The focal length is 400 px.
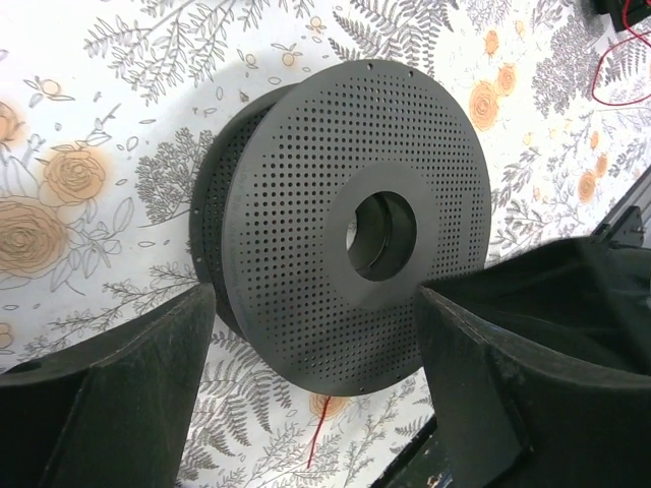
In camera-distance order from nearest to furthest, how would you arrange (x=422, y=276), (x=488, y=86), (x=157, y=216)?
(x=157, y=216) → (x=422, y=276) → (x=488, y=86)

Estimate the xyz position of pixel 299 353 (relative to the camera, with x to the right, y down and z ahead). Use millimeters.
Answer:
(-10, 58, 218)

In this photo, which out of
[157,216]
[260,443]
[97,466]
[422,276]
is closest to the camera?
[97,466]

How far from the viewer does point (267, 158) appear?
19.1 centimetres

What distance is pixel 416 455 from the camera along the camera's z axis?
39.9 cm

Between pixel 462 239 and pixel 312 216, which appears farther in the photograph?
pixel 462 239

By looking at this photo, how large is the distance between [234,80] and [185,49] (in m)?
0.032

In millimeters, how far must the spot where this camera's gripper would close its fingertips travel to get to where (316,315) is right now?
73

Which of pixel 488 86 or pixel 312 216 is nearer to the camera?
pixel 312 216

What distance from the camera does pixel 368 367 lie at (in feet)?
0.809

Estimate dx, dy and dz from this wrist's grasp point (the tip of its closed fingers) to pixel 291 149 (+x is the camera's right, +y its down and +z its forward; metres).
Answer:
(-0.011, -0.066, 0.047)

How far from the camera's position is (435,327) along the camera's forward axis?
0.407 ft

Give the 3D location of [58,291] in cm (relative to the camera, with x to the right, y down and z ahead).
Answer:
(-13.9, 2.3, 21.2)

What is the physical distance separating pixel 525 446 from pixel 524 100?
408 mm

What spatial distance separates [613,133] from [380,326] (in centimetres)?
46.4

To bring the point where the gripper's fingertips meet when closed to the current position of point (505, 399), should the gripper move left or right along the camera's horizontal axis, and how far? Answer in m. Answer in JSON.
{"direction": "right", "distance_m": 0.039}

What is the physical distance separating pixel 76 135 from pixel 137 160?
31 millimetres

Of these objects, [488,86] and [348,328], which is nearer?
[348,328]

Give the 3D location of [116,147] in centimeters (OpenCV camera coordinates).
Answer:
(-11.0, -5.4, 21.6)

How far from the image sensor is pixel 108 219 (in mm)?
219

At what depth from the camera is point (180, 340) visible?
113 millimetres

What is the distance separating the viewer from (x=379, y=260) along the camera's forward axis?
0.891ft

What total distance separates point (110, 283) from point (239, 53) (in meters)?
0.156

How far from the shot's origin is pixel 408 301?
0.256m

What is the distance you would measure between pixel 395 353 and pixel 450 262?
7.2cm

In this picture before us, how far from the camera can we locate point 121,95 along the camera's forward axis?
0.213 meters

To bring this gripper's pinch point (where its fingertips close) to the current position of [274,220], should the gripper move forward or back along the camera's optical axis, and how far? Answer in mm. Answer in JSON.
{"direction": "forward", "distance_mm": 50}
